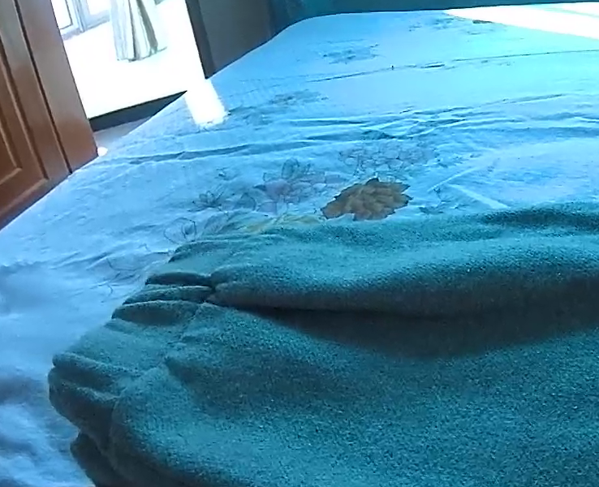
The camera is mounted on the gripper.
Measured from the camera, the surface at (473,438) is 0.183 metres away.
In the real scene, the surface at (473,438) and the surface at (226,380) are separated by 0.094 metres, point to point.
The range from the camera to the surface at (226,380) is 0.223 metres.
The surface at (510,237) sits 0.264 metres from the camera.
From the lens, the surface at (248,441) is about 0.195 metres away.
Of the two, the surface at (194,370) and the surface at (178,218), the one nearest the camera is the surface at (194,370).
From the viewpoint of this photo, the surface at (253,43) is 1.798 metres away.
